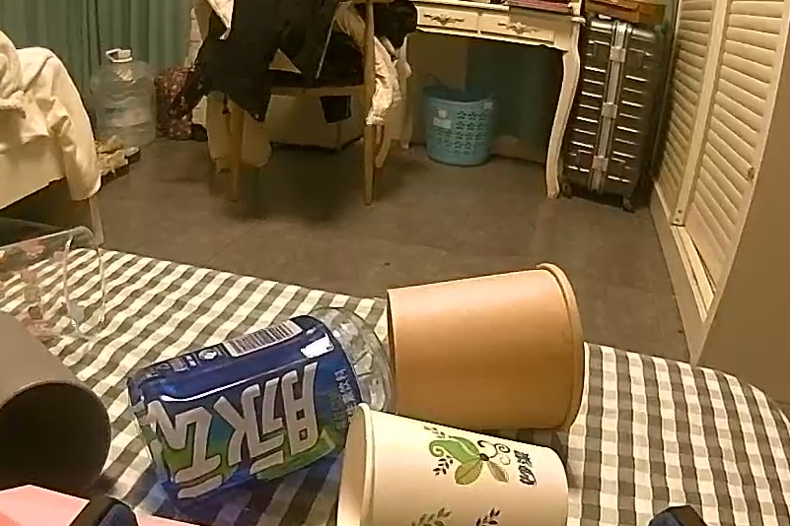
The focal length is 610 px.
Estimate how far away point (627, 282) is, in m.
1.723
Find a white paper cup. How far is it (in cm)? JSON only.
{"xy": [435, 501], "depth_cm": 20.8}
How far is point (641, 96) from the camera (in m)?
2.005
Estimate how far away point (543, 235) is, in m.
1.948
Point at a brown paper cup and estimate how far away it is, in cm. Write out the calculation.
Pixel: (479, 350)
Endpoints: (392, 354), (583, 345)
Span in the image = √((583 - 392)² + (354 - 345)²) = 191 px
Actual span ≈ 9.1 cm
Distance = focal length × actual span / span in the image = 610 × 9.1 / 191 = 29.1 cm
